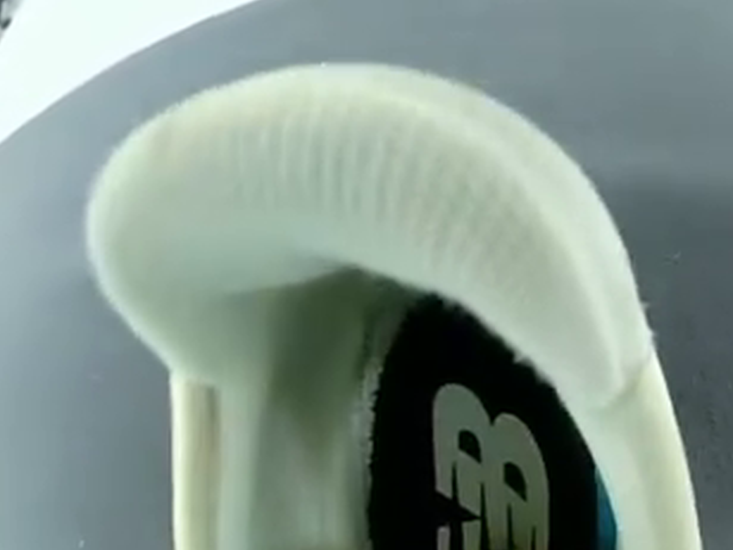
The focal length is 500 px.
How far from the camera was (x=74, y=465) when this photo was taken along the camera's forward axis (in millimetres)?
171

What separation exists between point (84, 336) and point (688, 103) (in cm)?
23.9

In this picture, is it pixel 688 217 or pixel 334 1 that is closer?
pixel 688 217

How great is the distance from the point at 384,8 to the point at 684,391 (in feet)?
0.57

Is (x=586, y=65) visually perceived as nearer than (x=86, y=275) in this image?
Yes

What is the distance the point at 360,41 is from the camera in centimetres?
17.7

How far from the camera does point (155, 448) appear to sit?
15.9cm

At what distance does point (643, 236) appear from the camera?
131 mm

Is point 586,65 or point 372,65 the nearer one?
point 586,65

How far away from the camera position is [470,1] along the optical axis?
0.560 feet

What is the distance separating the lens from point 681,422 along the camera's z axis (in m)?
0.12

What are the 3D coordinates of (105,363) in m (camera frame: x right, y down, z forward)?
(-0.103, 0.028, 0.175)

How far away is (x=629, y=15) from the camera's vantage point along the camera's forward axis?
0.15m

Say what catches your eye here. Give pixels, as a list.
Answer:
- black insole [486, 472]
- shoe [362, 175]

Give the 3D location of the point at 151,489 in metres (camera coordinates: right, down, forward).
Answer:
(-0.082, 0.070, 0.157)

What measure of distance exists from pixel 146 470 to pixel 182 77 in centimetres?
15.8

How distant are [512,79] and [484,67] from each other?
0.036ft

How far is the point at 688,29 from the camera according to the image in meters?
0.14
